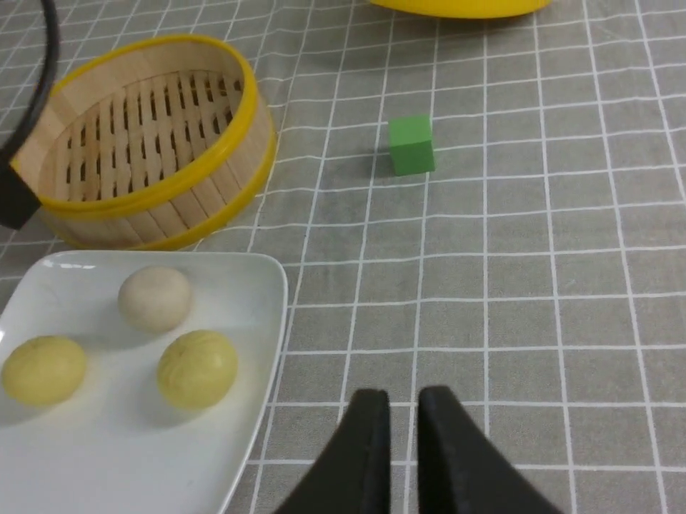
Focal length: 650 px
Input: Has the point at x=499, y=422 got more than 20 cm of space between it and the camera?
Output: yes
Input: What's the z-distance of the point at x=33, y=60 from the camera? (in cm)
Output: 82 cm or so.
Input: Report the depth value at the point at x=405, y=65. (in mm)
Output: The depth is 653 mm.
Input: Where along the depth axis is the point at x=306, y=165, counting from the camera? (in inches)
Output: The depth is 23 in.
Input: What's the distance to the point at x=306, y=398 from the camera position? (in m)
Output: About 0.45 m from the camera.
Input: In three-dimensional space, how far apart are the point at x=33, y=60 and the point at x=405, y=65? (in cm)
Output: ~47 cm
